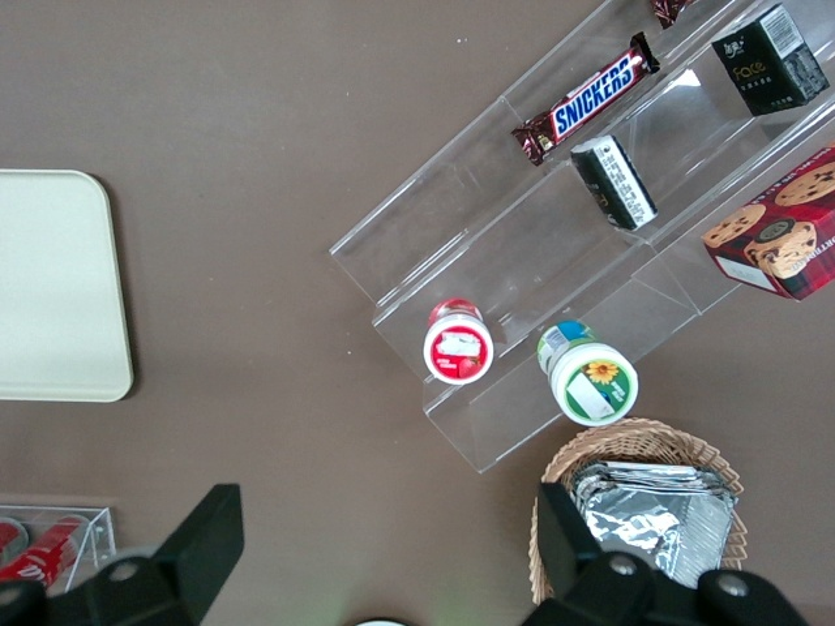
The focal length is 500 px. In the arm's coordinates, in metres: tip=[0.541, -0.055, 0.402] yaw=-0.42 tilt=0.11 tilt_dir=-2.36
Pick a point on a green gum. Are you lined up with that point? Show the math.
Green gum: at (592, 380)
Where the gripper would land: (430, 276)
Gap right in the image ≈ 0.113 m
Gap up in the image ≈ -0.035 m
Image right, in the arm's axes = (cos(yaw), sin(yaw)) = (cos(-0.42), sin(-0.42)) = (0.913, -0.408)
Image up, in the arm's axes = (-sin(yaw), cos(yaw)) = (0.408, 0.913)
Move = gap right × image right + gap up × image up = 0.113 × (0.913, -0.408) + (-0.035) × (0.408, 0.913) = (0.089, -0.078) m
Goal = tip + move = (0.541, -0.055) + (0.089, -0.078) = (0.630, -0.133) m
Distance to move = √(0.089² + (-0.078)²) = 0.118 m
Lined up (within 0.02 m)? 0.118 ≥ 0.02, so no
